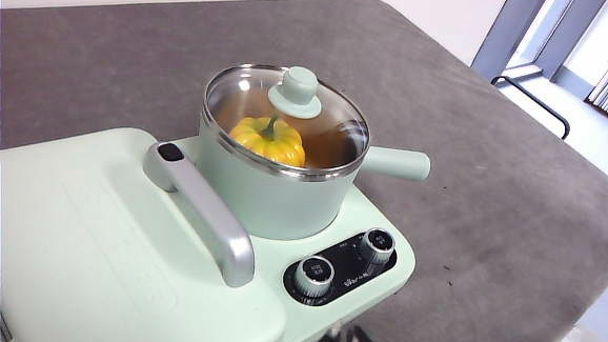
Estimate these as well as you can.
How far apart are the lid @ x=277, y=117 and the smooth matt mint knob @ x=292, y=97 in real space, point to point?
43 mm
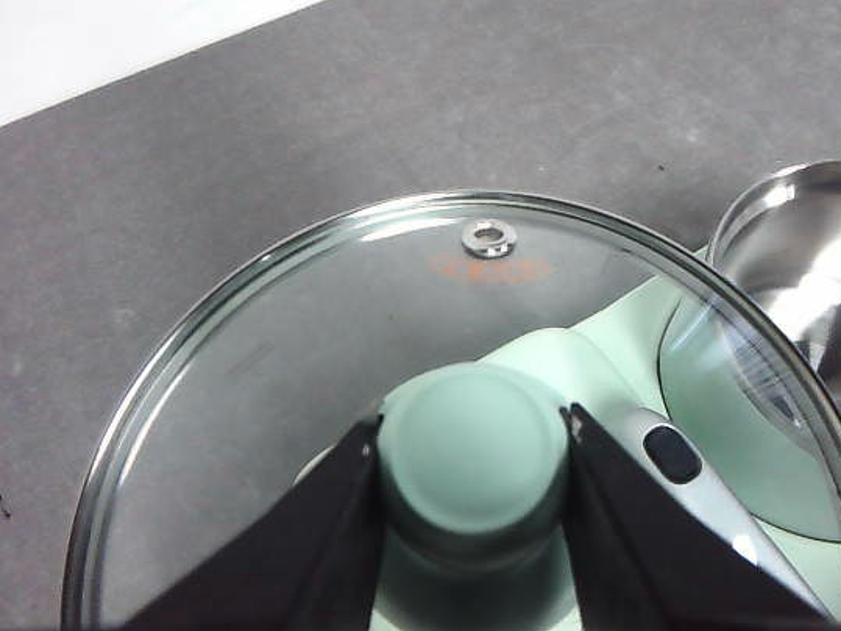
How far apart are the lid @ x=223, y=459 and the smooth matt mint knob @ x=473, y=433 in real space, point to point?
68 mm
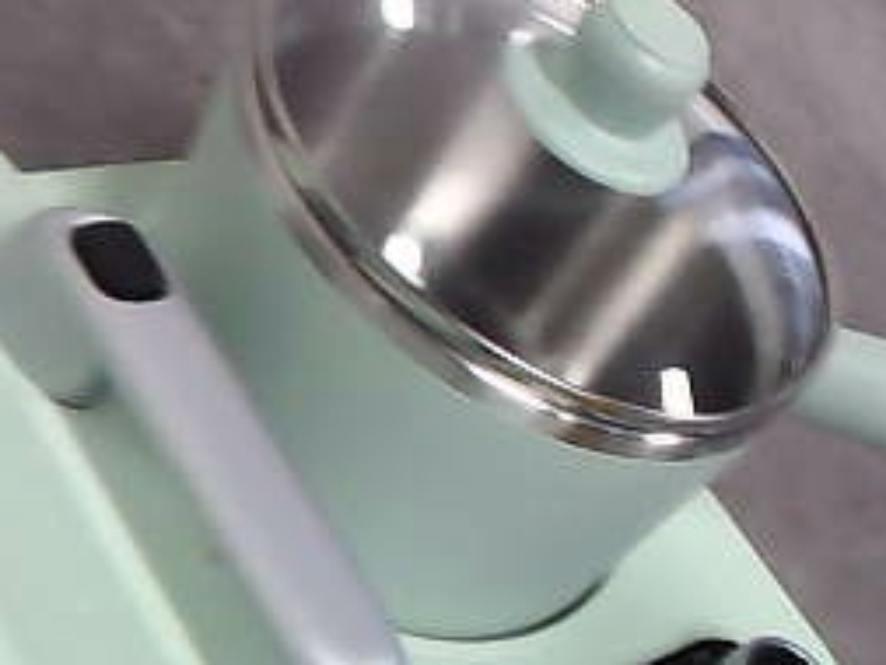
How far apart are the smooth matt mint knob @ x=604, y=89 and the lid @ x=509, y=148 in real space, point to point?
24 mm
